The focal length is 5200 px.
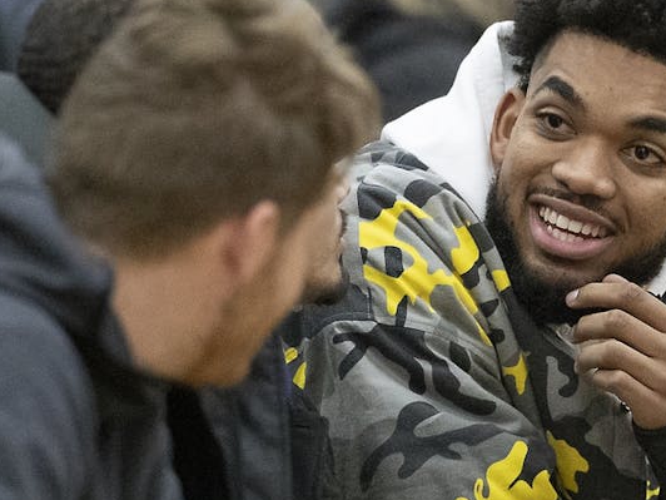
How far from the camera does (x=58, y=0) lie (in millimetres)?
7216

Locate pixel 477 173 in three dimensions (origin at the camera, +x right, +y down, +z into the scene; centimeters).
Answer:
(18, -10, 660)

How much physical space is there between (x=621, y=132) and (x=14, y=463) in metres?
2.15

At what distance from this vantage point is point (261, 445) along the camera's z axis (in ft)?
19.3

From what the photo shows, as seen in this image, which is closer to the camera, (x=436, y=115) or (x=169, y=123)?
(x=169, y=123)

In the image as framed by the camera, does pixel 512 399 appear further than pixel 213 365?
Yes

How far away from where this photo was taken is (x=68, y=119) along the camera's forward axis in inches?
190

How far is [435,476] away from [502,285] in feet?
1.22

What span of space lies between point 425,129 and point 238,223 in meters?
1.97

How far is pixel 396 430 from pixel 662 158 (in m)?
0.53

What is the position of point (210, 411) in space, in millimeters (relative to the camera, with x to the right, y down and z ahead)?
(-134, 178, 5734)

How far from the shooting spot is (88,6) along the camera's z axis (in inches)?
279

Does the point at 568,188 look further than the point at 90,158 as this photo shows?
Yes

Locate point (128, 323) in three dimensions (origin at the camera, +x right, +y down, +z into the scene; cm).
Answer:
(-19, 7, 473)

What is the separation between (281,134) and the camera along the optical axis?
4.77 metres

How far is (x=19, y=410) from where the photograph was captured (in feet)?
14.5

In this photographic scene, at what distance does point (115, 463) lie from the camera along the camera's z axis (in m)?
4.85

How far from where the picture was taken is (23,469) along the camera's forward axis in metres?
4.38

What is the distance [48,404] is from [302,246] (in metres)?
0.51

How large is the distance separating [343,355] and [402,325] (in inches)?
3.2

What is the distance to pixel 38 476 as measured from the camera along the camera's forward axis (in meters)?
4.42
